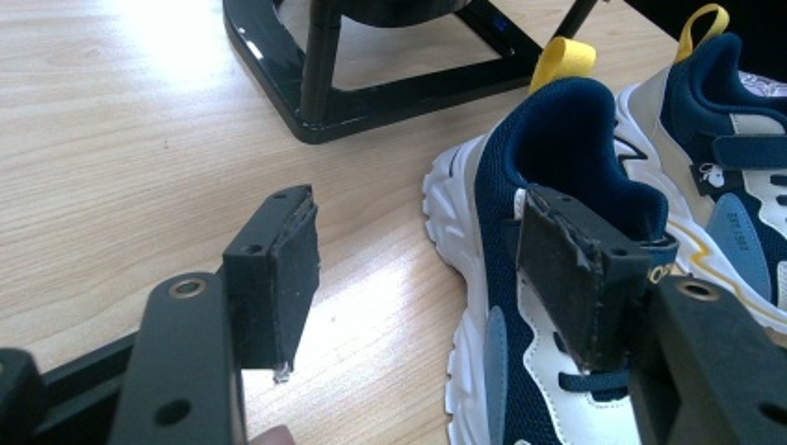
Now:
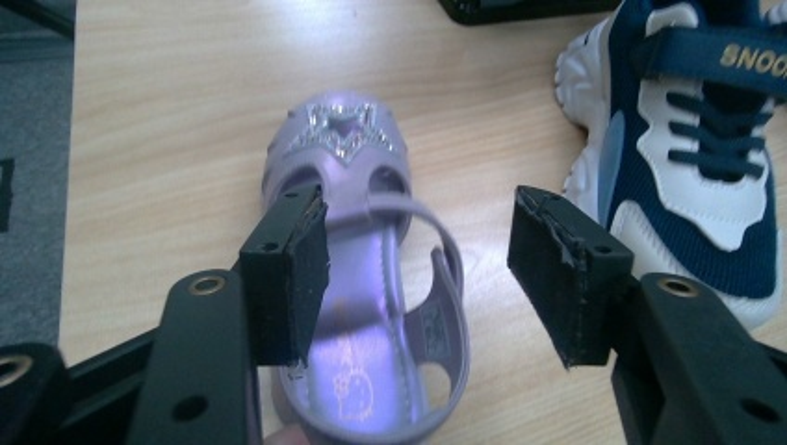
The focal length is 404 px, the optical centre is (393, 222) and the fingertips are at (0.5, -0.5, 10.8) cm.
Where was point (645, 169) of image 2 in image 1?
[535, 394]
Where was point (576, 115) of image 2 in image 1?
[451, 261]
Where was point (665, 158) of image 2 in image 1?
[556, 384]
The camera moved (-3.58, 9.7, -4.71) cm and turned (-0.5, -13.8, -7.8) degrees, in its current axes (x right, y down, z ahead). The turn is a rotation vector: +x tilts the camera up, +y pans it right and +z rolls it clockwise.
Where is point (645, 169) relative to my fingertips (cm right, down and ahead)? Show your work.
In image 1: (535, 394)
Lens distortion: small
With the camera's turn undone = (535, 394) rotated by (0.5, 13.8, 7.8) degrees = (627, 437)
Shift in y = 437 - 169 = 268 px
Pixels from centre = 437 - 222 = 215 px
Depth = (focal length × move down - pixels from centre × move ahead) / shift = (404 × 9.7 - 215 × (-4.71)) / 268 = (3918.8 - (-1012.65)) / 268 = 4931.45 / 268 = 18.4 cm
Right of the camera = (x - centre x) × depth / focal length = (645 - 393) × 18.4 / 404 = 11.5 cm
Down from the camera = (y - centre y) × depth / focal length = (169 - 222) × 18.4 / 404 = -2.4 cm
From the fingertips = (right, down, depth) - fingertips = (11.5, -2.4, 18.4) - (0.5, -0.5, 10.8) = (11.0, -1.9, 7.6) cm
Would the fingertips close on that exact spot? no
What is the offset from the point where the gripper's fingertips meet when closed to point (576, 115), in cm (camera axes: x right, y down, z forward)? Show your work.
In image 1: (451, 261)
Lens distortion: small
With the camera's turn undone = (451, 261) rotated by (0.5, 13.8, 7.8) degrees = (549, 275)
Shift in y = 275 - 115 = 160 px
Pixels from centre = 275 - 222 = 53 px
Depth = (focal length × move down - pixels from centre × move ahead) / shift = (404 × 9.7 - 53 × (-4.71)) / 160 = (3918.8 - (-249.63)) / 160 = 4168.43 / 160 = 26.1 cm
Right of the camera = (x - centre x) × depth / focal length = (576 - 393) × 26.1 / 404 = 11.8 cm
Down from the camera = (y - centre y) × depth / focal length = (115 - 222) × 26.1 / 404 = -6.9 cm
From the fingertips = (right, down, depth) - fingertips = (11.8, -6.9, 26.1) - (0.5, -0.5, 10.8) = (11.3, -6.4, 15.3) cm
Would the fingertips close on that exact spot? no
